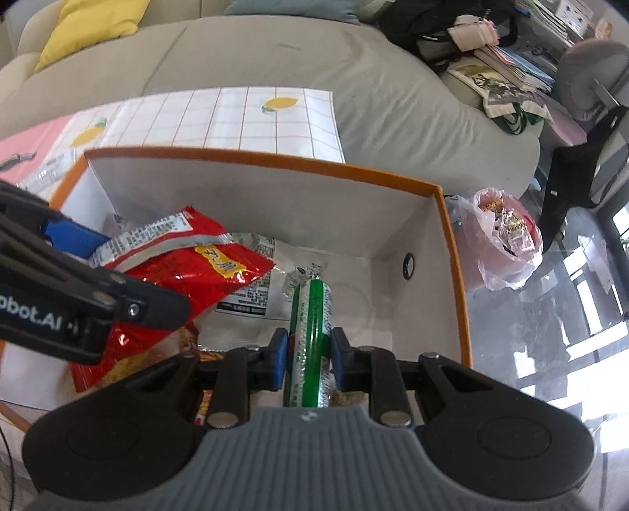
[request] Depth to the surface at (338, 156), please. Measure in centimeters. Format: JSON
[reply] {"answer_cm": 40}
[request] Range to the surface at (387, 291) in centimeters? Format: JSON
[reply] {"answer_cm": 28}
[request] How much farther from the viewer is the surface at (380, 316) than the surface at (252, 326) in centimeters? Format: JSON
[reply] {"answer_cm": 6}
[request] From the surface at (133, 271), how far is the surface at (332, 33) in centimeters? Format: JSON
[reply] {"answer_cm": 81}
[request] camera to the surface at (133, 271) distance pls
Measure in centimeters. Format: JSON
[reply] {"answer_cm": 13}
